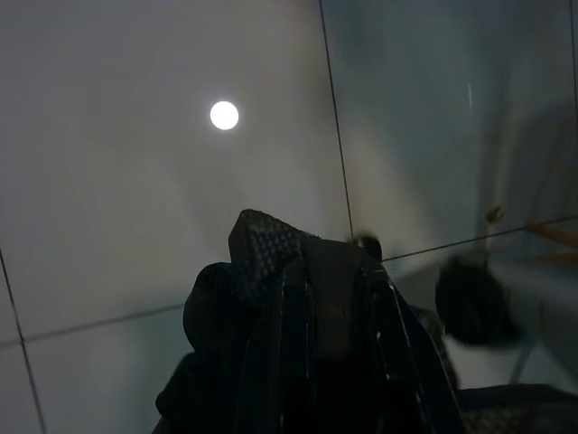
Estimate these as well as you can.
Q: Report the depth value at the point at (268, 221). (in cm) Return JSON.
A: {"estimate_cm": 12.7}
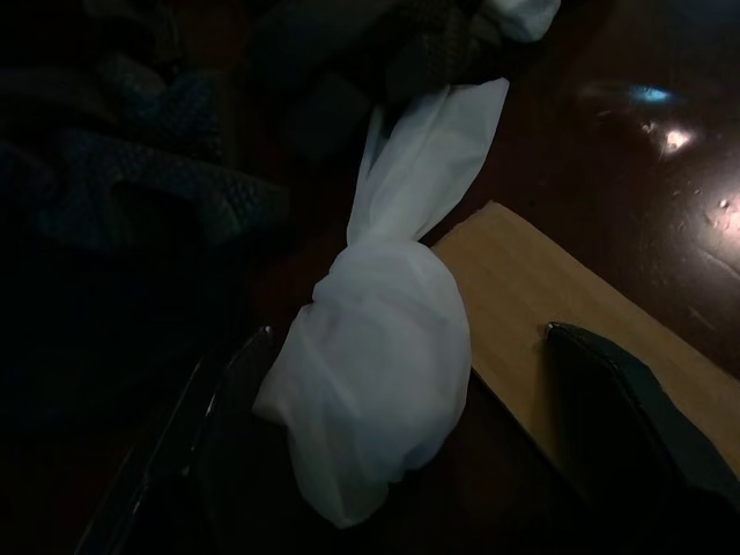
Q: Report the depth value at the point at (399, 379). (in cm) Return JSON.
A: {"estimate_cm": 8.2}
